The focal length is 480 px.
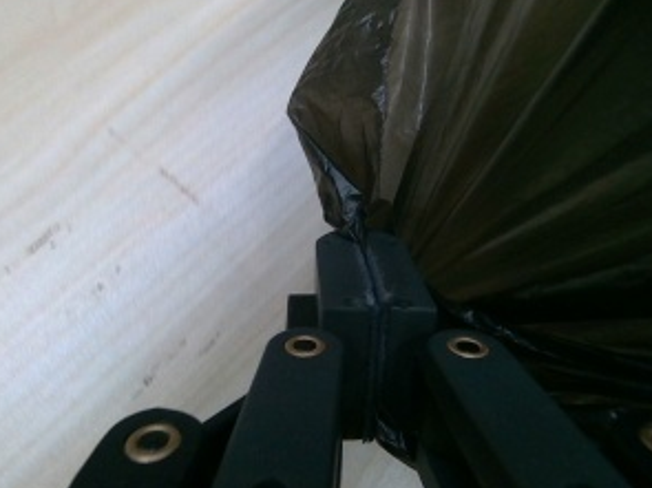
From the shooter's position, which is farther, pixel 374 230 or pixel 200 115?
pixel 200 115

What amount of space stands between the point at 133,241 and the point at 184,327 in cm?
3.5

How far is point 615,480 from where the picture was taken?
0.049 m

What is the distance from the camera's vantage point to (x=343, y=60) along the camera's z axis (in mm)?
120

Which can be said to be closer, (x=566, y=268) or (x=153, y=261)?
(x=566, y=268)

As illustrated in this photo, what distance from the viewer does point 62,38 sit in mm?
186

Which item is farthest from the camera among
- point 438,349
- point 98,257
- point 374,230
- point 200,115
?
point 200,115

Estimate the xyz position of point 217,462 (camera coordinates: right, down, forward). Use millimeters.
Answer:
(-14, 29, 62)

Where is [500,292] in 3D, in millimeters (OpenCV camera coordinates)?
(37, 10, 103)

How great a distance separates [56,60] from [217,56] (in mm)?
62

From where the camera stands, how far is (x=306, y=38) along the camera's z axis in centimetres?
19.5

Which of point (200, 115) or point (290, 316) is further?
point (200, 115)

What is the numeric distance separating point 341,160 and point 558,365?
0.215ft

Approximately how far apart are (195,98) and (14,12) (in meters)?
0.088

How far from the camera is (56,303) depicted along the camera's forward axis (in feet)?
0.485

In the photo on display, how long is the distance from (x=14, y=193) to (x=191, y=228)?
0.063 m

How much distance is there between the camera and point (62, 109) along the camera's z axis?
174 millimetres

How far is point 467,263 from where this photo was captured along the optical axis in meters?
0.108

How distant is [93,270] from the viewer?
0.500 feet

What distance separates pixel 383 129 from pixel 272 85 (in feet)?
0.287

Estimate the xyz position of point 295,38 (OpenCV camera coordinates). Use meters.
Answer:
(-0.013, -0.084, 0.194)

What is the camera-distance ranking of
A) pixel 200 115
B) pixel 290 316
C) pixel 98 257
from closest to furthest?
pixel 290 316, pixel 98 257, pixel 200 115

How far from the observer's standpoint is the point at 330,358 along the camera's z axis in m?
0.070
